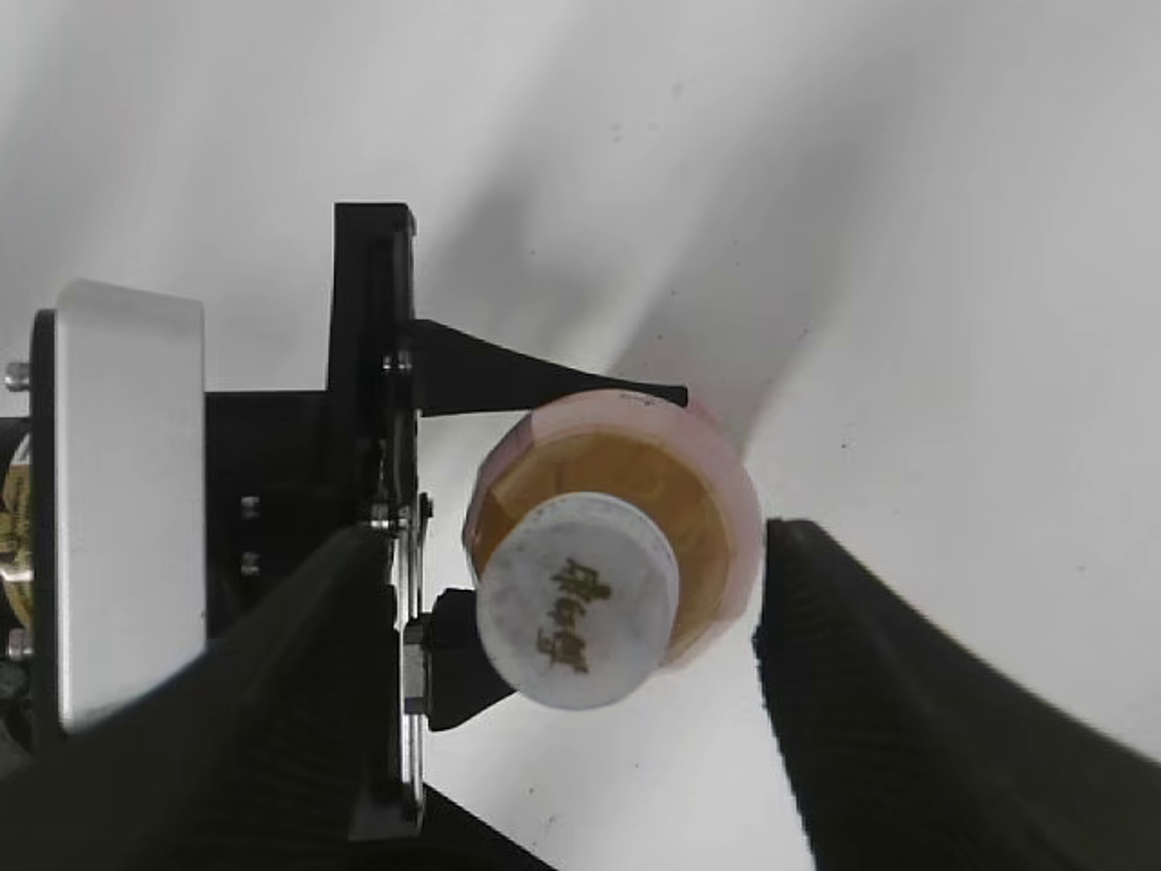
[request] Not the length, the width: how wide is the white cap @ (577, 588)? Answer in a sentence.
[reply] In reality, the white cap @ (577, 588) is 3.2 centimetres wide.
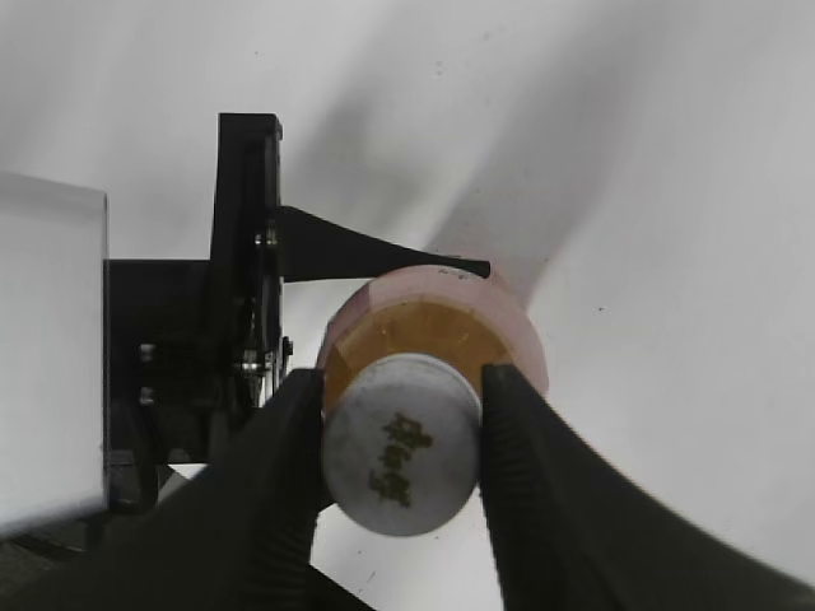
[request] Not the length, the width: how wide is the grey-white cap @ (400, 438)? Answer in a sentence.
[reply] In reality, the grey-white cap @ (400, 438) is 2.7 centimetres wide.
